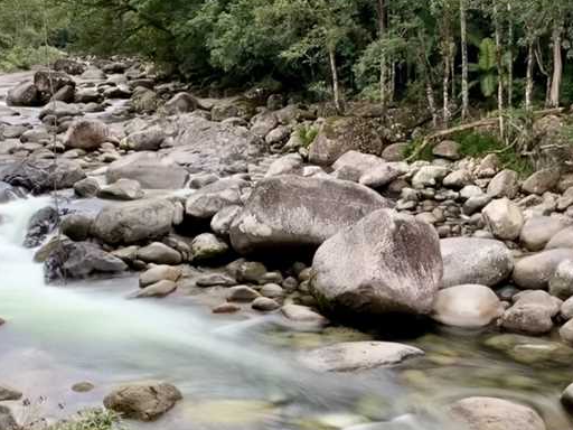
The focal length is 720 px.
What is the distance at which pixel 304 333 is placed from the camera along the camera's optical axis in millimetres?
10170

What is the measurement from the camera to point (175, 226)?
14.1 meters

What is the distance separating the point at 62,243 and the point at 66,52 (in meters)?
27.1

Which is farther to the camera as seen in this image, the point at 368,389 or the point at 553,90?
the point at 553,90

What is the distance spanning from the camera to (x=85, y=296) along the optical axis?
11744mm

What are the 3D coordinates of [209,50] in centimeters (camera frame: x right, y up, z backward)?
(-272, 586, -2644)

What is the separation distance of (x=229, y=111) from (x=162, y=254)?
41.7 feet

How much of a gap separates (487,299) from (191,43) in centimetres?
1922

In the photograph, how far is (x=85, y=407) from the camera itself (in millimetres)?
7756

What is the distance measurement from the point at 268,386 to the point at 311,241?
3914 mm

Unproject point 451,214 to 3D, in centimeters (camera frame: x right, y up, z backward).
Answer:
(357, 1, -1550)

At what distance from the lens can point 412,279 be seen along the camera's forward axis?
10.1 m

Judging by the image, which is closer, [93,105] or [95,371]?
[95,371]

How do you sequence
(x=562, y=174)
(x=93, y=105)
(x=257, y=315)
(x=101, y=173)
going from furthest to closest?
(x=93, y=105) > (x=101, y=173) > (x=562, y=174) > (x=257, y=315)

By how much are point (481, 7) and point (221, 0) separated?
1118 centimetres

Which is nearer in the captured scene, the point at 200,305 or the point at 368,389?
the point at 368,389

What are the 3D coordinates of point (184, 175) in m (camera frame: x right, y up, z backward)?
(-2.53, 0.98, -18.26)

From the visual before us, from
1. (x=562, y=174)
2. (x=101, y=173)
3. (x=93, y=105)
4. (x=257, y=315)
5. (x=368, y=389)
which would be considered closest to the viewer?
(x=368, y=389)

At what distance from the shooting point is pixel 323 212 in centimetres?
1217

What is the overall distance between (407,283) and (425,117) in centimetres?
1135

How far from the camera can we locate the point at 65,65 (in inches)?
1495

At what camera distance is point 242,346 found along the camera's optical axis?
389 inches

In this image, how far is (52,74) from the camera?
30854 millimetres
